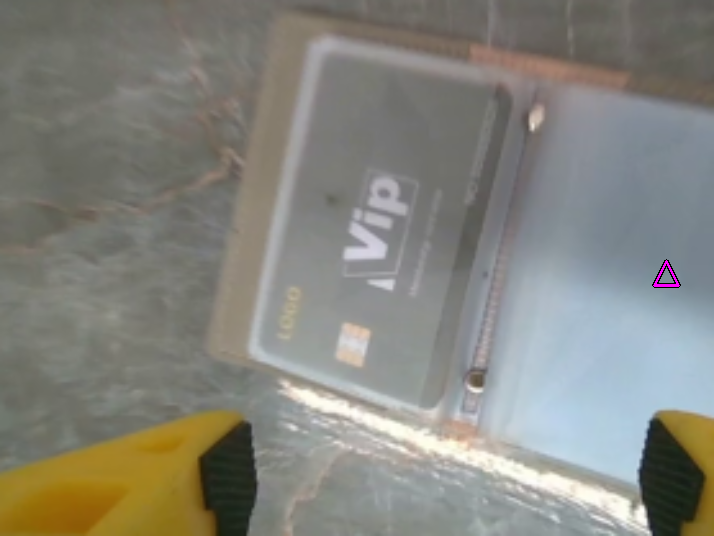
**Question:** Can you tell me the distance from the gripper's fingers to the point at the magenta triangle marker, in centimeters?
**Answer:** About 8.0 cm.

